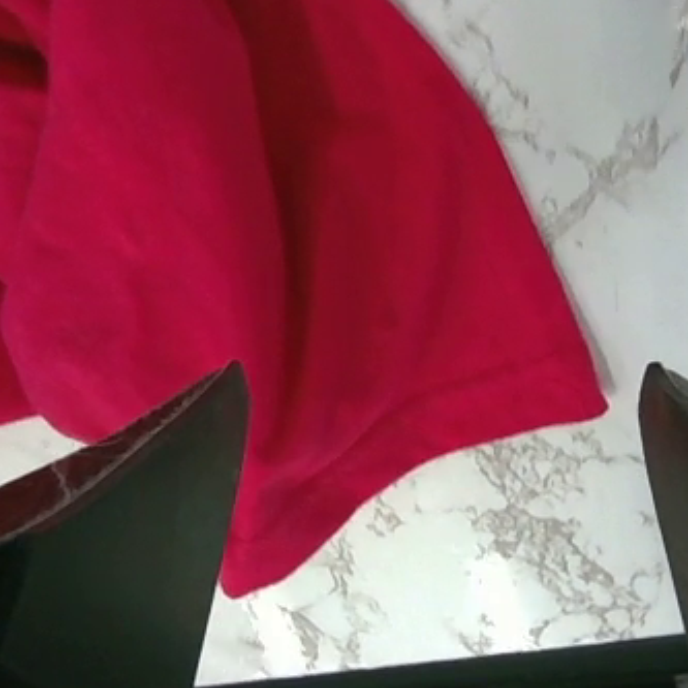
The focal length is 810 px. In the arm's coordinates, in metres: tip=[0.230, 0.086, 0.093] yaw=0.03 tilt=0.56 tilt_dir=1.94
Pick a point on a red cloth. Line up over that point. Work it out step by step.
Red cloth: pixel (127, 147)
Where the gripper would land: (502, 252)
Offset right in the picture ≈ -0.088 m
Offset up in the picture ≈ 0.034 m
Picture right, in the arm's axes = (cos(yaw), sin(yaw)) = (cos(0.03), sin(0.03)) = (1.000, 0.030)
Picture up, in the arm's axes = (-sin(yaw), cos(yaw)) = (-0.030, 1.000)
Move = offset right * picture right + offset up * picture up = -0.088 * (1.000, 0.030) + 0.034 * (-0.030, 1.000) = (-0.089, 0.031) m
New position = tip + move = (0.230, 0.086) + (-0.089, 0.031) = (0.141, 0.117) m
Length of the move = sqrt((-0.089)^2 + 0.031^2) = 0.094 m
Already lined up (within 0.02 m)? 0.094 >= 0.02, so no
